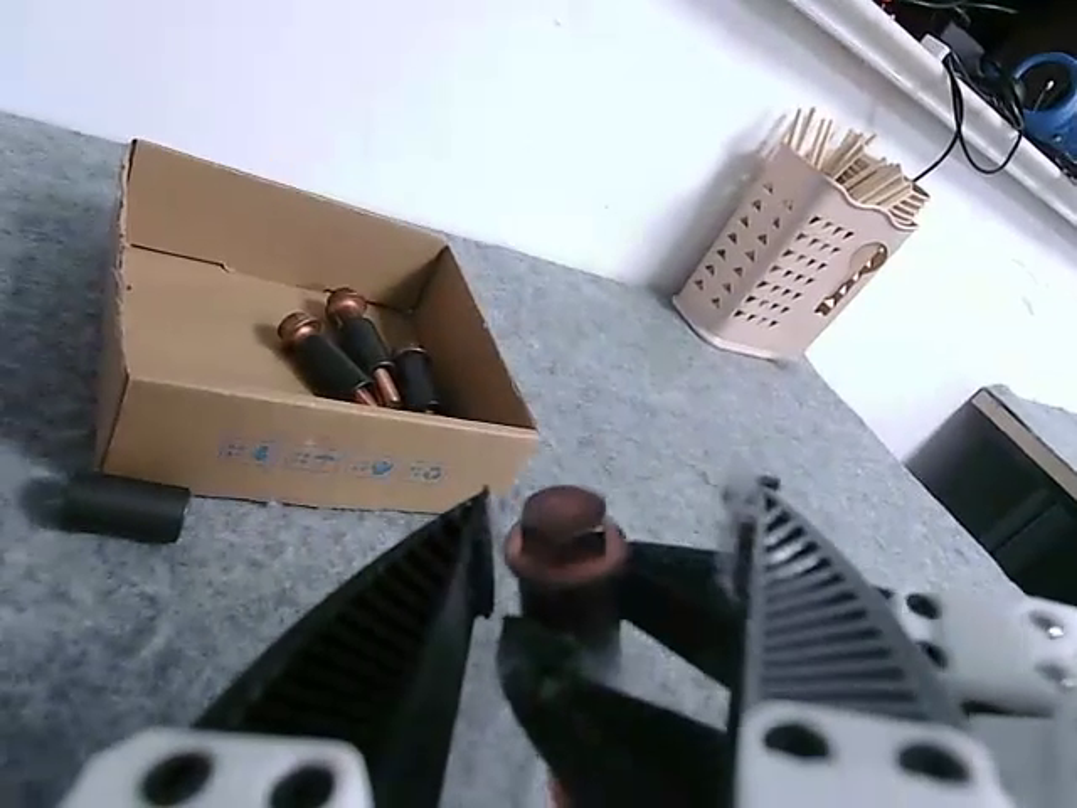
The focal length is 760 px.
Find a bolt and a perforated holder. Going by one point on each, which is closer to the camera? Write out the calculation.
Bolt: pixel (564, 536), depth ≈ 12.9 cm
Perforated holder: pixel (791, 253), depth ≈ 64.4 cm
Compare the depths: 12.9 < 64.4
Closer: bolt
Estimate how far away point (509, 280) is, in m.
0.550
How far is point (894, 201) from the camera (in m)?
0.663
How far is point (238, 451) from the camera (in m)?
0.255
